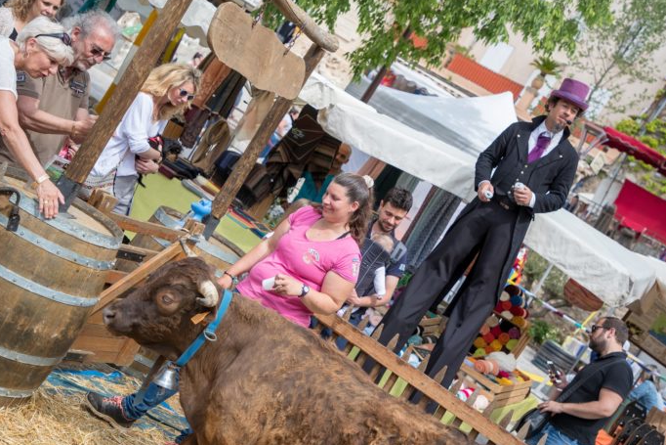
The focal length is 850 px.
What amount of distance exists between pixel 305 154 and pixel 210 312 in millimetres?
9795

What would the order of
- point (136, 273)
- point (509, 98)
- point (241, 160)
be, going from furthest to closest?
point (509, 98) → point (241, 160) → point (136, 273)

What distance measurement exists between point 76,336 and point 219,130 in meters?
10.3

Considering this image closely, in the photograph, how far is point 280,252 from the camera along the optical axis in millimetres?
4910

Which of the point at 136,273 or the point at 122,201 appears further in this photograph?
the point at 122,201

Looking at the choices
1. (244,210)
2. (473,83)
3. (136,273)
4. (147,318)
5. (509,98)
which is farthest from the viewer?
(473,83)

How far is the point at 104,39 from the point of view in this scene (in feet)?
16.5

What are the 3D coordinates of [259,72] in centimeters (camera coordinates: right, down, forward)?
(-43, -88, 501)

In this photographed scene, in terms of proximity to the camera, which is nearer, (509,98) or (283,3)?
(283,3)

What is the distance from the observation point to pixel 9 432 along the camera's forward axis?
4135 millimetres

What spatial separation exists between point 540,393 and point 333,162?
4991 millimetres

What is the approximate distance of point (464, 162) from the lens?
9468 millimetres

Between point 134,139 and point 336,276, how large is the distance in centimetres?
199

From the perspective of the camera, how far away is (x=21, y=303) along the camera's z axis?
4113 mm

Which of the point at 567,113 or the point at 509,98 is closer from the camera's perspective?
the point at 567,113

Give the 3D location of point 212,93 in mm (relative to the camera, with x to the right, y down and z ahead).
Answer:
(-2152, -2299, 15140)

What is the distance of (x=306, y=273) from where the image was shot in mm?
4780

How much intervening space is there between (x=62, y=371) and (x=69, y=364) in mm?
62

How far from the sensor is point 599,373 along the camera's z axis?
7131 mm

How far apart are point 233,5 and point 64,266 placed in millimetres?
1634

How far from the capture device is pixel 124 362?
5561 mm

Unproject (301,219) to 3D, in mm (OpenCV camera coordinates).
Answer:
(-188, -17, 5013)

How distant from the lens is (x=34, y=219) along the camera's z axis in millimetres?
4073
